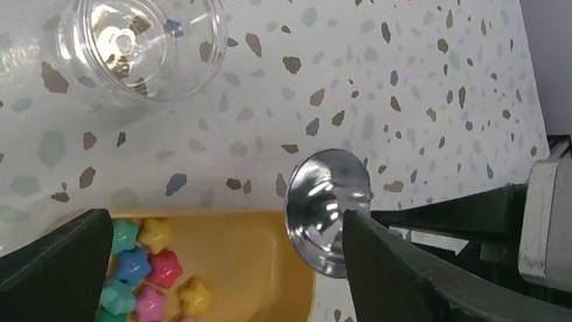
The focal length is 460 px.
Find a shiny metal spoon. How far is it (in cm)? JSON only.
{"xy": [329, 184], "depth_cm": 26.6}
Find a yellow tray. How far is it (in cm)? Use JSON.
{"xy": [241, 254], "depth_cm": 34.3}
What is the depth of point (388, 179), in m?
0.449
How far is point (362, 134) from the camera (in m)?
0.427
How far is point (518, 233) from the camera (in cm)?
19.5
